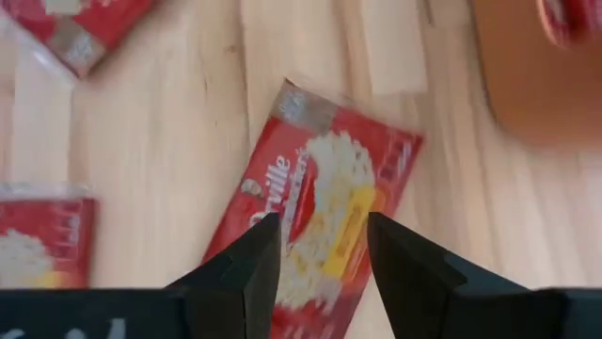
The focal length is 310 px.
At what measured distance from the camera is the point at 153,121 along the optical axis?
22.6 centimetres

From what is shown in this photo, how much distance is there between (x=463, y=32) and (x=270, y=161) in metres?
0.174

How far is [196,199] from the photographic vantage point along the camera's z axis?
0.216 m

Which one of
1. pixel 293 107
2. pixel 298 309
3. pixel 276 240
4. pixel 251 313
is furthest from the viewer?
pixel 293 107

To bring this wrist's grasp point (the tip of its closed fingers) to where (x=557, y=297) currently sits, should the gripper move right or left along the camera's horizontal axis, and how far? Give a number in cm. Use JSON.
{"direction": "right", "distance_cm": 2.2}

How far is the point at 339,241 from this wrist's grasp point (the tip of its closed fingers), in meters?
0.095

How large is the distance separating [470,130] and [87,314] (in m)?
0.237

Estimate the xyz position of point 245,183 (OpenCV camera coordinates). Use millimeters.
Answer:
(-37, 8, 209)

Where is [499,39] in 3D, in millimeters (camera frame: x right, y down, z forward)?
(125, -82, 188)

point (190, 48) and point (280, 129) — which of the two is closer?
point (280, 129)

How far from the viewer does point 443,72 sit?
8.78 inches

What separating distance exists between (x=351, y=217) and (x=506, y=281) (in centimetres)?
14.0

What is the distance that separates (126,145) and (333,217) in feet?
0.523

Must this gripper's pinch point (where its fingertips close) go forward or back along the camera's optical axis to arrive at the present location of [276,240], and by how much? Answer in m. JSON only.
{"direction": "back", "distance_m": 0.021}

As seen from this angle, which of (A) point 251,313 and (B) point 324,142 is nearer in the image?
(A) point 251,313

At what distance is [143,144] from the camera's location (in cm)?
22.3

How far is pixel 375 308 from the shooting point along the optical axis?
20.0cm

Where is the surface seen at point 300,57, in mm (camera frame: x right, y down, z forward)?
(1, -85, 229)

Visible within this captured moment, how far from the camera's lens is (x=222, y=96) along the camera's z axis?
22.7cm

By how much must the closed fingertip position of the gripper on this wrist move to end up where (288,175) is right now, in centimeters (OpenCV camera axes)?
(-1.8, -1.6, 9.5)

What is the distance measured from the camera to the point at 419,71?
0.734 feet

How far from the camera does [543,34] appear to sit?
145 mm

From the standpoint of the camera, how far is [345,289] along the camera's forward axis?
197 mm

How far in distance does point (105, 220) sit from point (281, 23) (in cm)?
19.5

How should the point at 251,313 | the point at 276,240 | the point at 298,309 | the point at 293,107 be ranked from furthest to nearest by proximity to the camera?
the point at 293,107
the point at 298,309
the point at 276,240
the point at 251,313

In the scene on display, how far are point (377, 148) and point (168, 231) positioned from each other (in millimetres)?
155

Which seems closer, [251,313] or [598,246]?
[251,313]
